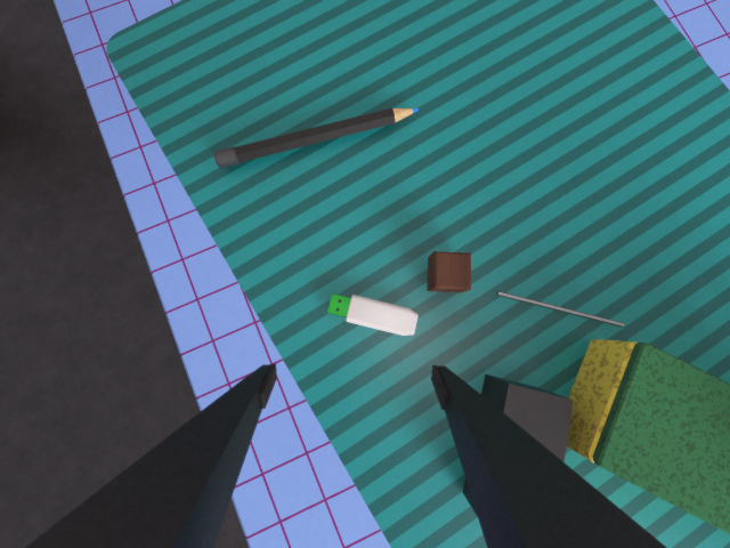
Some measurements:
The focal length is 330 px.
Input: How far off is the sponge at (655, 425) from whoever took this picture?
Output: approx. 6.3 inches
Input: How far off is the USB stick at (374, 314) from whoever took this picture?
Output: approx. 7.7 inches
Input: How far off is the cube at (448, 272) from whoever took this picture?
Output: approx. 7.4 inches
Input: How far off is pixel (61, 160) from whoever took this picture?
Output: approx. 44.9 inches
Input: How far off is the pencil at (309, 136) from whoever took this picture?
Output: approx. 8.3 inches
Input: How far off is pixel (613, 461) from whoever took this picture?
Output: approx. 6.2 inches
